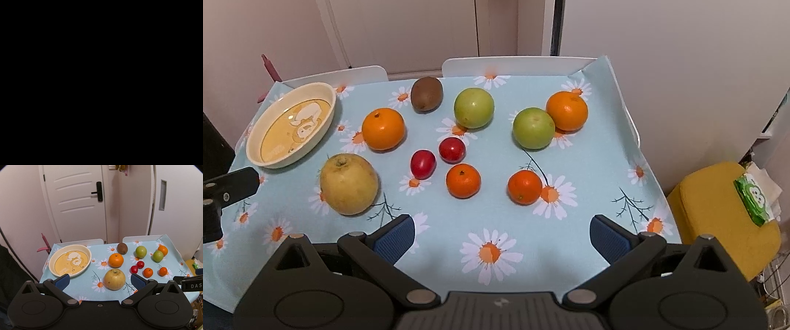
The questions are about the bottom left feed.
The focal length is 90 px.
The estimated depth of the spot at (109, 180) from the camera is 933 mm.
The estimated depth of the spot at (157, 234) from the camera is 572 mm.
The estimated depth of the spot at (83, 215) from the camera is 1236 mm.
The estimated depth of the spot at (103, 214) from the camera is 1247 mm.
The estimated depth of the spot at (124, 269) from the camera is 381 mm.
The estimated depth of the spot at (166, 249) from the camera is 391 mm.
